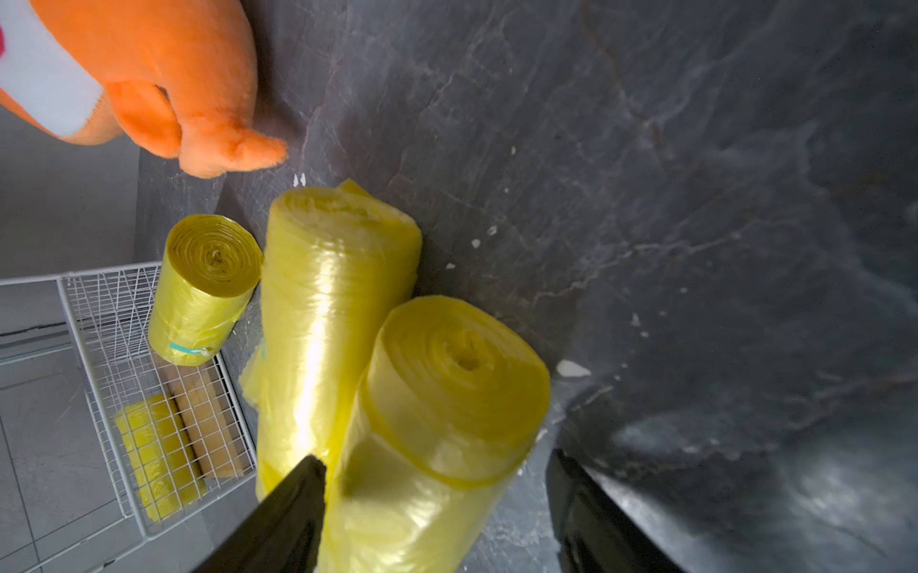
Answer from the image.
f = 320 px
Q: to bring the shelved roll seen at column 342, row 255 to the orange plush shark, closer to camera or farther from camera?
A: farther
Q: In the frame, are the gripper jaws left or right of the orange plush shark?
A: right
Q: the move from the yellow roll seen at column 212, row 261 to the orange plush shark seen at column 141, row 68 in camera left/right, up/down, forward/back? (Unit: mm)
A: left 6, then up 81, then back 37
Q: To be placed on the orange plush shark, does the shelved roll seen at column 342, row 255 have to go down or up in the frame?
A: up
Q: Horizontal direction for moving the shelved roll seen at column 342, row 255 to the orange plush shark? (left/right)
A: left
